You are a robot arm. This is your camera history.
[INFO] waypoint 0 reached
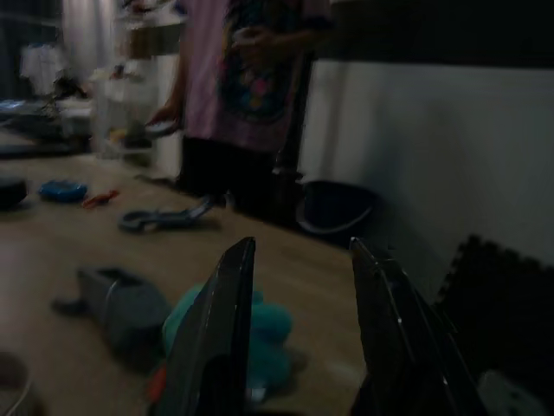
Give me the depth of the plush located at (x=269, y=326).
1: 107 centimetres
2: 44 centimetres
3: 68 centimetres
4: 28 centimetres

4

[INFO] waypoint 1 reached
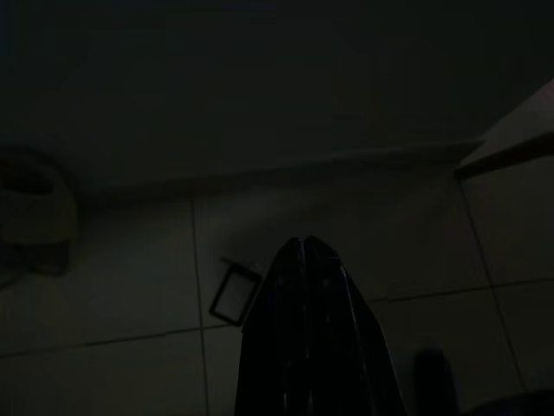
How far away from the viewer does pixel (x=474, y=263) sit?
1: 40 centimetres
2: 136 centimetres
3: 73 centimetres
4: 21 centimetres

3

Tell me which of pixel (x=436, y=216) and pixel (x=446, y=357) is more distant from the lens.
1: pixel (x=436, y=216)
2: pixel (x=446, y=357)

1

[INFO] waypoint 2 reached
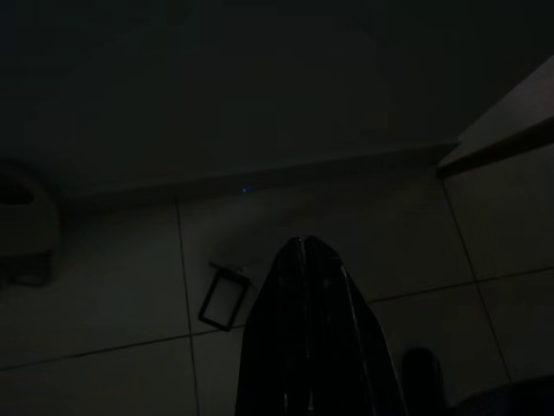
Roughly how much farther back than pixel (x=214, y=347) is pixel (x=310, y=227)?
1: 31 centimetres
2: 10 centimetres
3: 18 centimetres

2

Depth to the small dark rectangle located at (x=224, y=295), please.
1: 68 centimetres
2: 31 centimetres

1

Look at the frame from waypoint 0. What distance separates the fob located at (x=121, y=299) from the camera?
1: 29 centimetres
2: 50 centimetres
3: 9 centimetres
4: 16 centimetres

1

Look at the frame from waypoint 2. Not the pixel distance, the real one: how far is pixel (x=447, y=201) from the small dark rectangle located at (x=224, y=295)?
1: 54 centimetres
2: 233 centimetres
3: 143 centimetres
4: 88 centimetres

1

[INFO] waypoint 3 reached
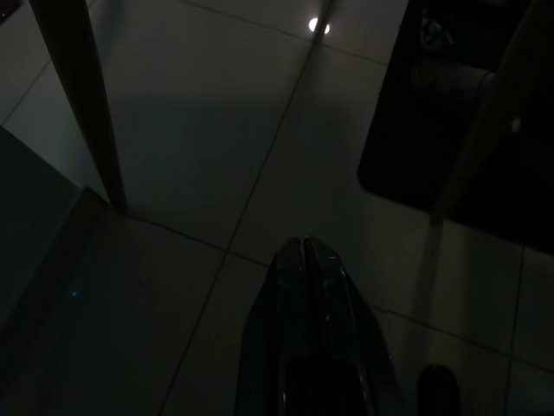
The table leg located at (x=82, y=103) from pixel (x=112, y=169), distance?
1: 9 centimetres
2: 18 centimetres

2

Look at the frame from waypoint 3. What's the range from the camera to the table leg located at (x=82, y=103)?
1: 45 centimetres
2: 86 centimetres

1

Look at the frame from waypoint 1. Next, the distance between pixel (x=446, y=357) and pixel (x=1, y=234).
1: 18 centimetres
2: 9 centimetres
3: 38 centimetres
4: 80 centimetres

4

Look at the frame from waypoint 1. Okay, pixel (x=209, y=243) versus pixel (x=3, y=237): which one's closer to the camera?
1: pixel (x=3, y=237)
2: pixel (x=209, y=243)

1

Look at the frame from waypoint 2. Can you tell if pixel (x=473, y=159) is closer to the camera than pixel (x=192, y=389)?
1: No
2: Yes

1

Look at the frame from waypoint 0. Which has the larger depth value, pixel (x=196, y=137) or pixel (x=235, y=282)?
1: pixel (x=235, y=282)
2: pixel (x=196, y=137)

2

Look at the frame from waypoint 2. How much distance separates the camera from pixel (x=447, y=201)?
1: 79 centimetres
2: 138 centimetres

1

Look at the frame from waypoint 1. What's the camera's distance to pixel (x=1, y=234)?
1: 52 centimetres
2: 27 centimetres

1

